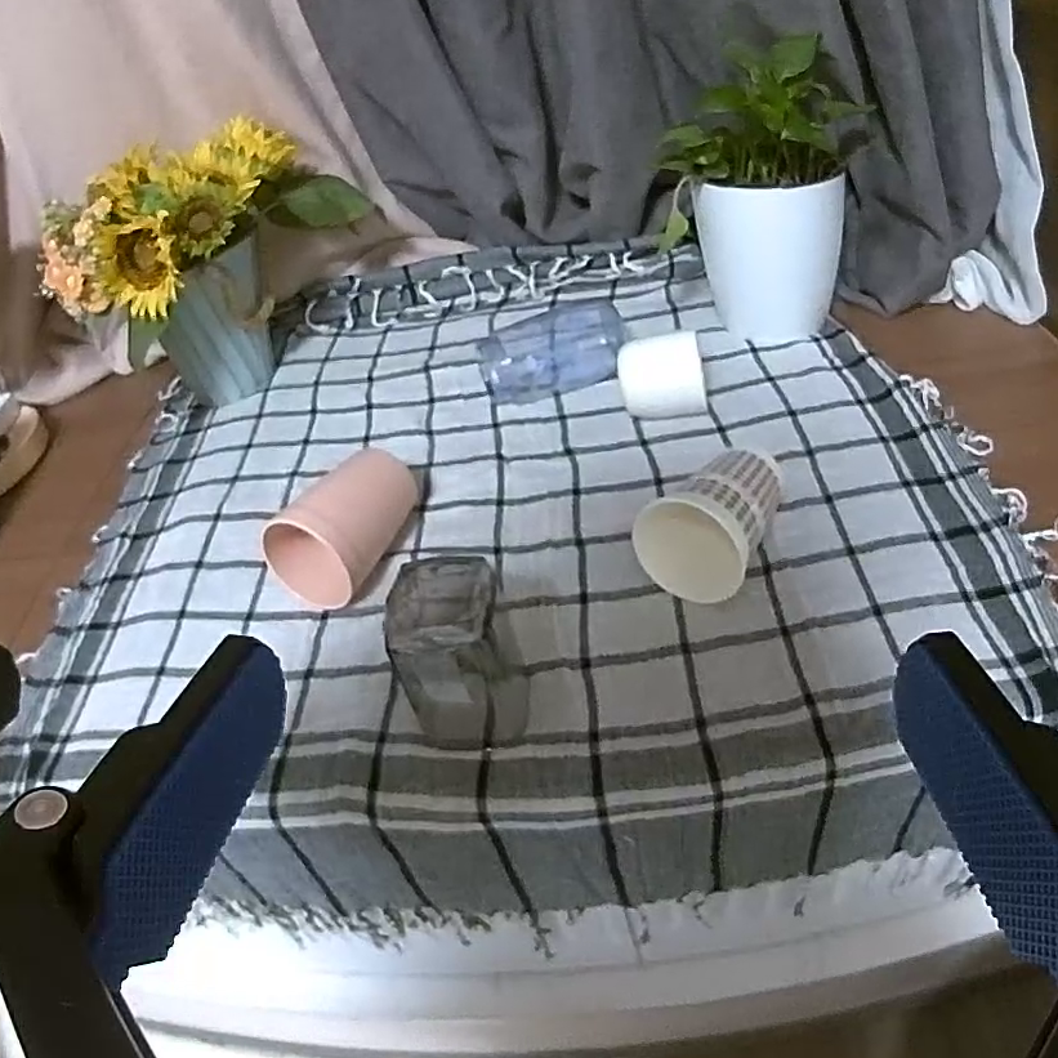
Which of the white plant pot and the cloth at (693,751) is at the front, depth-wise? cloth
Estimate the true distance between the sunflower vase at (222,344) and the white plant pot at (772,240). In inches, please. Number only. 21.1
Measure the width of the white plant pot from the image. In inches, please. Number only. 4.8
